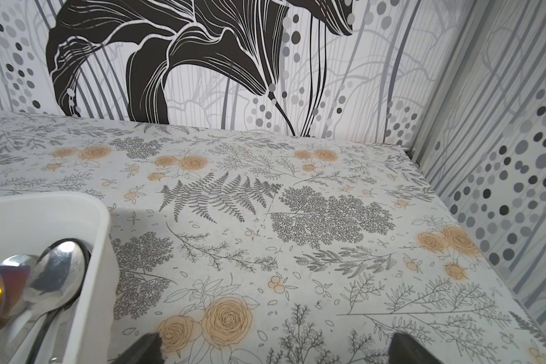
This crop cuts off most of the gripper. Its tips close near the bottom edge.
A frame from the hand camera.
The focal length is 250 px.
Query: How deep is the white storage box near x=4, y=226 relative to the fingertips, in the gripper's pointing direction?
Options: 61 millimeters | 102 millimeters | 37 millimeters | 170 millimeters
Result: 102 millimeters
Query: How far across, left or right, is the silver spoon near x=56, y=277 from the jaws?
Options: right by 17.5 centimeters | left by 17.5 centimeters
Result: left by 17.5 centimeters
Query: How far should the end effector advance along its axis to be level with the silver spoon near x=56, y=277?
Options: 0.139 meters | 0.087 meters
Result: 0.087 meters
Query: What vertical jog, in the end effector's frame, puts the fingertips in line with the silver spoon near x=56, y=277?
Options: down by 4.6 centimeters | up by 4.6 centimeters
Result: down by 4.6 centimeters
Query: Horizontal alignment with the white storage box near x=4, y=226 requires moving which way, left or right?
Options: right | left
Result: left
